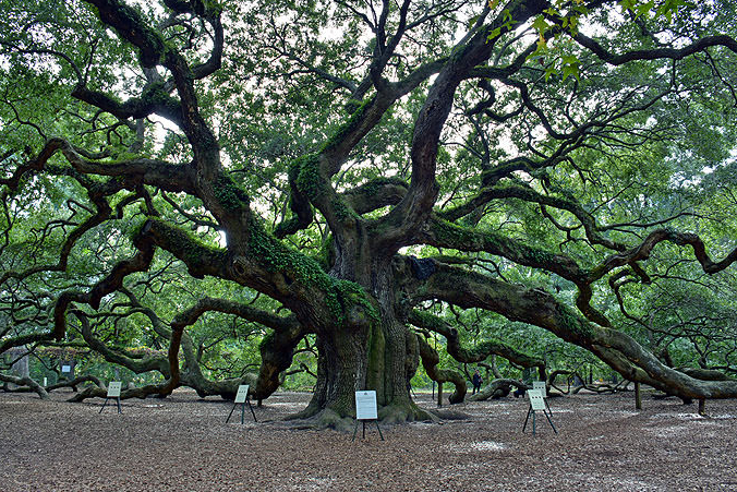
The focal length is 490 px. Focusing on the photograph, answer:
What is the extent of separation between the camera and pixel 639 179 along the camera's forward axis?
14.8 meters

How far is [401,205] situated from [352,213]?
1026 millimetres

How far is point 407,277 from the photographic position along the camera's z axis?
10.3 m

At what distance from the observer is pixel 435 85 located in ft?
26.9

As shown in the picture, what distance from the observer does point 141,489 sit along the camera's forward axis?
439cm

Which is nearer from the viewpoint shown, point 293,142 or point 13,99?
point 13,99

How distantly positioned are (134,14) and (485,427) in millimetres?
9023

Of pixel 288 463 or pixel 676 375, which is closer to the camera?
pixel 288 463

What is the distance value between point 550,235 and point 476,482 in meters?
11.3

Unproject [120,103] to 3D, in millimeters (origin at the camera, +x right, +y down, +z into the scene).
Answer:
(-4326, -2489, 8558)

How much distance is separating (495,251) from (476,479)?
5972mm

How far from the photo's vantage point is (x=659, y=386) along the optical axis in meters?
10.1

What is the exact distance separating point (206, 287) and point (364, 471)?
15039 mm

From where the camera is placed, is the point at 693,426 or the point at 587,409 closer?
the point at 693,426

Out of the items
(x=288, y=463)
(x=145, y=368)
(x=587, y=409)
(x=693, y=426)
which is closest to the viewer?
(x=288, y=463)

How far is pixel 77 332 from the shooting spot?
15979 mm

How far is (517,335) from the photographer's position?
15.2 meters

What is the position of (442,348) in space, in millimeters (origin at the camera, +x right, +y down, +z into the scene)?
(3279, 4568, 21641)

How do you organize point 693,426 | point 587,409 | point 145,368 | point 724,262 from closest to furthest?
point 693,426 → point 724,262 → point 587,409 → point 145,368

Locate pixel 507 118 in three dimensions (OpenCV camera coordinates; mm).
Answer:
(3425, -3139, 12059)

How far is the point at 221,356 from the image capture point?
23.2 meters

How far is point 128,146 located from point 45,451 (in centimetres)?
742

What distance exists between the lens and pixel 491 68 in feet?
28.0
